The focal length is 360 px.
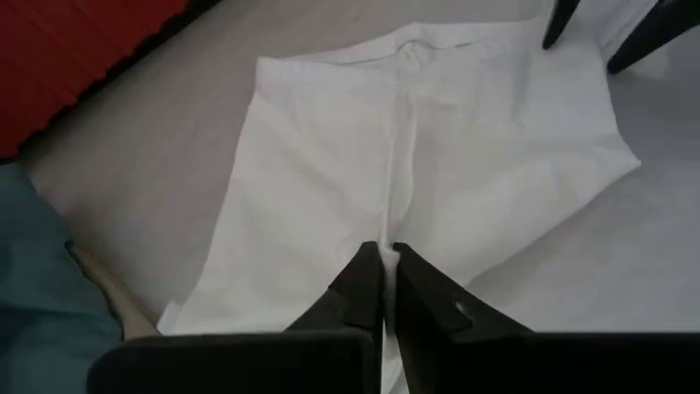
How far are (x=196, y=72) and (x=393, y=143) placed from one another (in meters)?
0.210

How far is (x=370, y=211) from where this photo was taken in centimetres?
21.0

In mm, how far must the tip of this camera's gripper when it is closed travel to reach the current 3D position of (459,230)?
94

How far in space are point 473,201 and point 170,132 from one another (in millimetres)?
246

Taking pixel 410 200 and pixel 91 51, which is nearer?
pixel 410 200

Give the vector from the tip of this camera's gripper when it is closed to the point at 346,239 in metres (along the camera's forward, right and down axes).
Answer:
(0.098, -0.014, 0.003)

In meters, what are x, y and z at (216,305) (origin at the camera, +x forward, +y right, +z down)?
(0.208, -0.081, 0.062)

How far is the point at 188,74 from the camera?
32.2 centimetres

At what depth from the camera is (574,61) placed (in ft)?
0.739

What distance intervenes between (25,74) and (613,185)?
16.82 inches

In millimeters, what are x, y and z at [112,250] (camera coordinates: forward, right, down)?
(253, -173, 35)

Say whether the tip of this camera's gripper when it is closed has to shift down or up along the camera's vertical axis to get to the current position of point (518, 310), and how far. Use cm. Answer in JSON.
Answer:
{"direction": "down", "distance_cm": 3.6}

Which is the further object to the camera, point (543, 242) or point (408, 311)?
point (543, 242)

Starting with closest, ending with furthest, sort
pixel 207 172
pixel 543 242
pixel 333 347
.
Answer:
1. pixel 333 347
2. pixel 543 242
3. pixel 207 172

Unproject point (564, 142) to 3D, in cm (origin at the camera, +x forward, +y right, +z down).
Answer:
(20.1, 12.1, -3.3)

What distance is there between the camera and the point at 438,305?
67 mm

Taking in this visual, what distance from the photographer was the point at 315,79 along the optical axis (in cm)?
25.9

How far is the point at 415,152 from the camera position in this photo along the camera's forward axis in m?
0.220

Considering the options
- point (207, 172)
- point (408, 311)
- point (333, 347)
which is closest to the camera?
point (333, 347)

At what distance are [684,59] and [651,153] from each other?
0.074 meters

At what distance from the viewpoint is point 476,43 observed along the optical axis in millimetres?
247

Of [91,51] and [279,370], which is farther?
[91,51]

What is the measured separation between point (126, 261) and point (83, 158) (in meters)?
0.124

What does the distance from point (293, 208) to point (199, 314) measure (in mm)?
83

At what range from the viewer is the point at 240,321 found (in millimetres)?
200

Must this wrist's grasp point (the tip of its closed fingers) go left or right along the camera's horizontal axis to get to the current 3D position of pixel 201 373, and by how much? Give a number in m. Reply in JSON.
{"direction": "left", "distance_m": 0.026}

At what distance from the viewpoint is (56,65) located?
293mm
